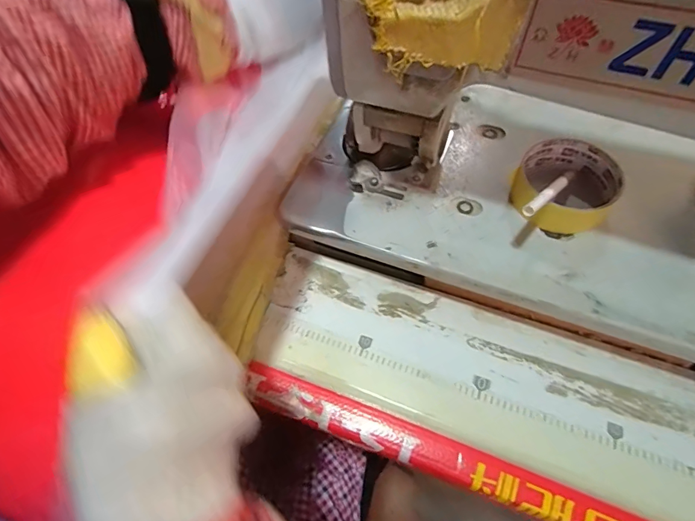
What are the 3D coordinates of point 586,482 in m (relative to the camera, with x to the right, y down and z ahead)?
(0.170, 0.158, 0.281)

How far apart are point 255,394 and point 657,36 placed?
13.39 inches

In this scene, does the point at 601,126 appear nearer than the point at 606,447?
No

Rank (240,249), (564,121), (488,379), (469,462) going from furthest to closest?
(564,121) → (240,249) → (488,379) → (469,462)

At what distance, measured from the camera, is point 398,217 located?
34.7 centimetres

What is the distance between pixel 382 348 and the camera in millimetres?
341

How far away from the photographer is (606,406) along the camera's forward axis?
31.0 cm

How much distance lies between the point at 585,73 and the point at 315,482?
1.410 ft

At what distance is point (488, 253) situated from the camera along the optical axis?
32.4 cm

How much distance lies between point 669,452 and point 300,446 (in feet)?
1.131

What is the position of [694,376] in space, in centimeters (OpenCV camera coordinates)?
(27.9, 9.4, 31.8)

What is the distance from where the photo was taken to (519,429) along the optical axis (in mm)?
303

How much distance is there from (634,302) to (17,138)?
393mm

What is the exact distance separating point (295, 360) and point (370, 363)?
0.210ft

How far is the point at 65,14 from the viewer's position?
0.198 metres

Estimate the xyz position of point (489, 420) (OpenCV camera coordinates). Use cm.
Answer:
(11.0, 12.4, 30.6)

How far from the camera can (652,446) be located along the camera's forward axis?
0.295 metres

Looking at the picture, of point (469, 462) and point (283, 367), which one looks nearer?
point (469, 462)

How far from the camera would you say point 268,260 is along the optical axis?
1.207ft

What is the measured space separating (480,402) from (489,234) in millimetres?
136

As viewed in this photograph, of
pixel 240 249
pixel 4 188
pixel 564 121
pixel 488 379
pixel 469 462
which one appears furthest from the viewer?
pixel 564 121

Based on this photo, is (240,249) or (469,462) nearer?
(469,462)

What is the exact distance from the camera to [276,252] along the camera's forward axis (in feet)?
1.229
